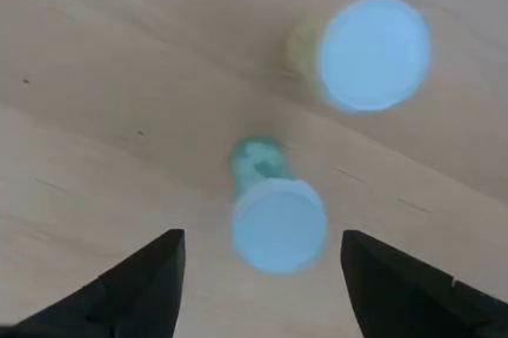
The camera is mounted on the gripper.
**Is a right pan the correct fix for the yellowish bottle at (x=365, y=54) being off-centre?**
Yes.

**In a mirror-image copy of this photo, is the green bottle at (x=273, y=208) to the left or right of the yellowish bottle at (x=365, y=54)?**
Right.

